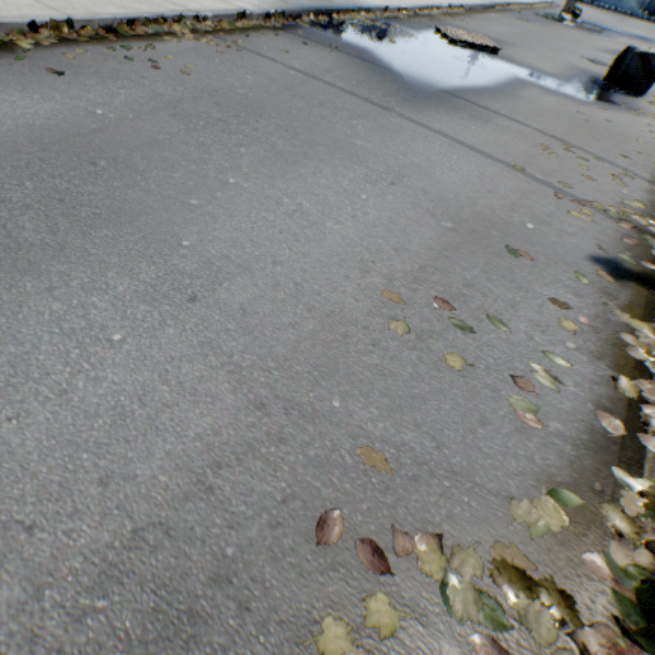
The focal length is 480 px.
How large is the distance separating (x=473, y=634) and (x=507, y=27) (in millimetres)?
18661

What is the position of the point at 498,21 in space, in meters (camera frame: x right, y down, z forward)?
(5.98, -10.81, 16.62)

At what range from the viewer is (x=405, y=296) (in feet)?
11.3

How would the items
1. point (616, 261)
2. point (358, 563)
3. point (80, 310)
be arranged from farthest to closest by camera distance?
1. point (616, 261)
2. point (80, 310)
3. point (358, 563)

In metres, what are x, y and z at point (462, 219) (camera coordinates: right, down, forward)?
(1.23, -1.02, 4.53)

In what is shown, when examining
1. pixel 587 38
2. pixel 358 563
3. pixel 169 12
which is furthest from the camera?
pixel 587 38

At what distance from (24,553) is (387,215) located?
349 cm

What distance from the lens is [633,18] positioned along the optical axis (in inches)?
1309

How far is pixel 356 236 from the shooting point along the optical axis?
3871mm

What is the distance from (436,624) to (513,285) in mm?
2609

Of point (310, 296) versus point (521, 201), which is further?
point (521, 201)

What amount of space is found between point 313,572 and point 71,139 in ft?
12.8

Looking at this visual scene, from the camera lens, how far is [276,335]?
2843 millimetres

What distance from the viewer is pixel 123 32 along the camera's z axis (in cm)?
639

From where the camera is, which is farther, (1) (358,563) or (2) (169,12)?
(2) (169,12)

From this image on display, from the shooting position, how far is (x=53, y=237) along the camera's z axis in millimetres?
2960

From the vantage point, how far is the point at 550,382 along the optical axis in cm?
313

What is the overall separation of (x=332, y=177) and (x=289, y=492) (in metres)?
3.22

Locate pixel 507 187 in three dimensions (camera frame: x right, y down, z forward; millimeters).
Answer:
(1953, -1553, 5355)

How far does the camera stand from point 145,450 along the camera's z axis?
2132mm

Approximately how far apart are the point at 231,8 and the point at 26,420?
8.91 meters

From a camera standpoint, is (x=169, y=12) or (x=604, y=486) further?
(x=169, y=12)

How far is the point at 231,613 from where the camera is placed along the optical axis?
5.91ft
